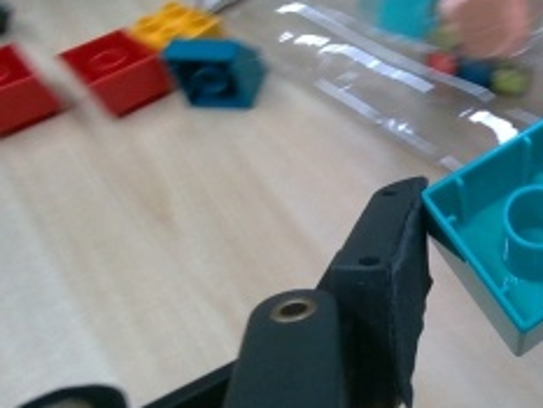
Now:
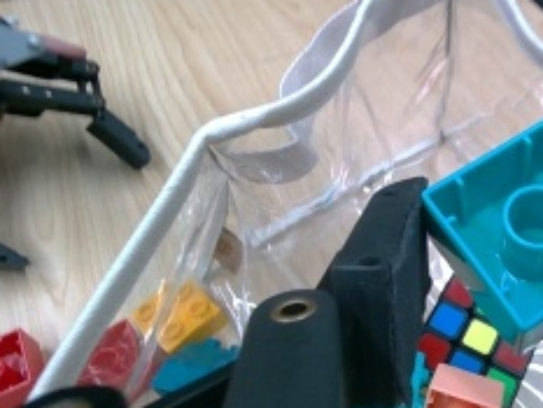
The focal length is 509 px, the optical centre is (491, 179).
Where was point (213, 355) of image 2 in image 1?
[217, 47]
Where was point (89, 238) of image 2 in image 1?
[69, 8]
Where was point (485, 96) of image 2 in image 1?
out of view
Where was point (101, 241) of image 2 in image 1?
[82, 8]
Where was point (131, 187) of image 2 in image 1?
out of view
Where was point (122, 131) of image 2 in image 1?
out of view
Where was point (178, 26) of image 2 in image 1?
out of view
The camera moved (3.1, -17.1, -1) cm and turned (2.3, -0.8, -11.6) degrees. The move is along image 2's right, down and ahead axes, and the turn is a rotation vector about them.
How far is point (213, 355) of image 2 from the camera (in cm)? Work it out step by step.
Match in image 1: (217, 47)
Lens distortion: small
Without the rotation = (217, 47) rotated by (-2.3, 0.8, 11.6) degrees = (259, 19)
Parallax in y = 19 - 355 = -336 px
Pixels from centre = 19 - 179 = -160 px
Depth = (focal length * move down - pixels from centre * move ahead) / parallax = (509 * (-17.1) - (-160) * (-1)) / (-336) = (-8703.9 - 160) / (-336) = -8863.9 / (-336) = 26.4 cm
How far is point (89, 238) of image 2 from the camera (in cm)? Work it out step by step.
Match in image 1: (69, 8)
Lens distortion: small
Without the rotation = (69, 8) rotated by (-2.3, 0.8, 11.6) degrees = (127, -46)
Parallax in y = -46 - 238 = -284 px
Pixels from centre = -46 - 179 = -225 px
Depth = (focal length * move down - pixels from centre * move ahead) / parallax = (509 * (-17.1) - (-225) * (-1)) / (-284) = (-8703.9 - 225) / (-284) = -8928.9 / (-284) = 31.4 cm
